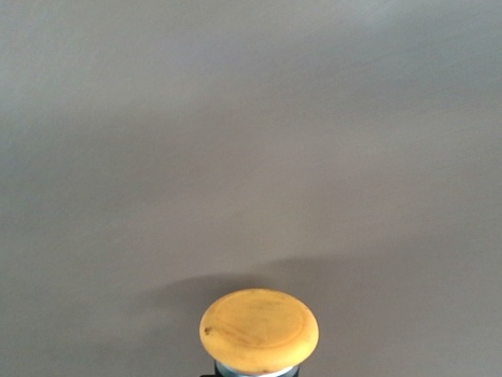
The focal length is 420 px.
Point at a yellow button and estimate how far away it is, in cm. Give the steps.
Position in the image: (258, 330)
Edges: (200, 331), (318, 331)
Size in the image = 318 − 200 = 118 px
True size ≈ 3.8 cm
Distance = focal length × true size ÷ size in the image = 420 × 3.8 ÷ 118 = 13.5 cm
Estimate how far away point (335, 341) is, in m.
0.197
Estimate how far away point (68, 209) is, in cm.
15.5
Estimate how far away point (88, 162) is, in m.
0.149
